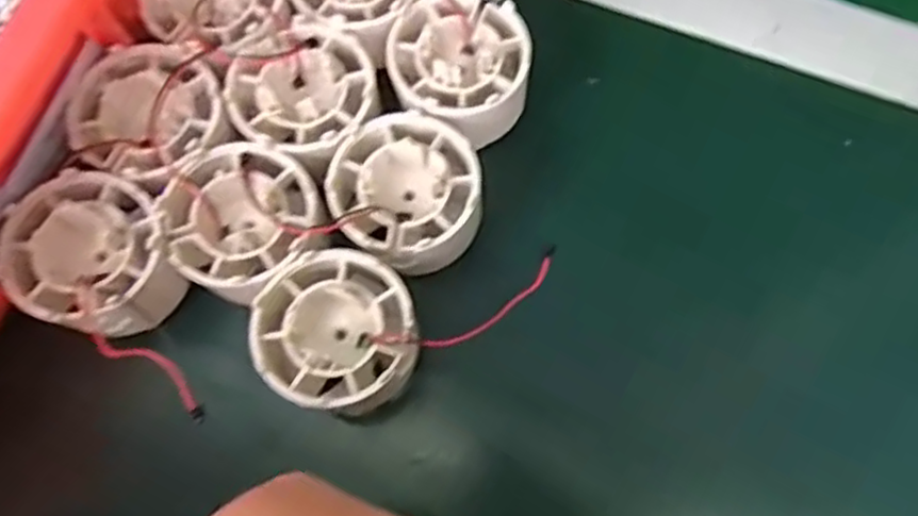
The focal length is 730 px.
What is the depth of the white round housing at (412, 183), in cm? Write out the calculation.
Edges: (405, 111), (405, 275)
True size ~ 6.0 cm
Size in the image = 275 - 111 = 164 px
Depth = focal length * true size / size in the image = 730 * 6.0 / 164 = 26.7 cm
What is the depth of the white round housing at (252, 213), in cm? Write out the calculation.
Edges: (178, 270), (304, 167)
True size ~ 5.8 cm
Size in the image = sqrt((304 - 178)**2 + (270 - 167)**2) = 163 px
Depth = focal length * true size / size in the image = 730 * 5.8 / 163 = 26.0 cm
